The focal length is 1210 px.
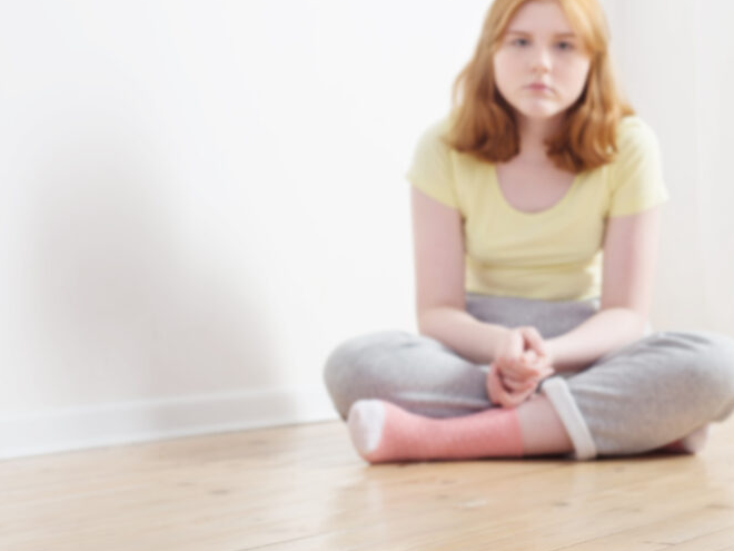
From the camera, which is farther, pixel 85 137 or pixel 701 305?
pixel 701 305

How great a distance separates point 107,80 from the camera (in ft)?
5.67

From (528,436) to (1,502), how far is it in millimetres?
629

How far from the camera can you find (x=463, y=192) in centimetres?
174

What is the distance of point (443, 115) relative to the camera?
7.24 ft

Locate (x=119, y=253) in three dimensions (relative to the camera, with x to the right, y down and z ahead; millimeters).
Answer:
(-354, -32, 1748)

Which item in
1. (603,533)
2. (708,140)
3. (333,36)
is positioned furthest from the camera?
(708,140)

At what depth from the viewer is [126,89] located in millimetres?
1753

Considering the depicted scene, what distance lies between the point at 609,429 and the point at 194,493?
20.8 inches

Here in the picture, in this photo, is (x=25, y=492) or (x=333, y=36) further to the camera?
(x=333, y=36)

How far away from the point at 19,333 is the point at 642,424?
2.70ft

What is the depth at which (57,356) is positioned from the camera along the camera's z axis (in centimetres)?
167

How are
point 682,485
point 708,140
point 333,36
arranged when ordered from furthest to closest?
point 708,140 > point 333,36 > point 682,485

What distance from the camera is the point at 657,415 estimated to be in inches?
59.2

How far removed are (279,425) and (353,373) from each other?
36cm

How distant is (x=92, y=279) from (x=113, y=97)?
0.86ft

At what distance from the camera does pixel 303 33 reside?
77.5 inches

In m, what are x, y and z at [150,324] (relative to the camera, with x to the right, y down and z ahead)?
(-0.32, 0.07, 1.79)

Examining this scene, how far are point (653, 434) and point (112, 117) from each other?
87 cm

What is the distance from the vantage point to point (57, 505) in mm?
1247

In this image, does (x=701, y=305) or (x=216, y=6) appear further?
(x=701, y=305)

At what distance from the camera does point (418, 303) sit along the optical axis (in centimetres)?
173

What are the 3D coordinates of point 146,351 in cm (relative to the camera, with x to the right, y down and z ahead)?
(-32, 11, 178)
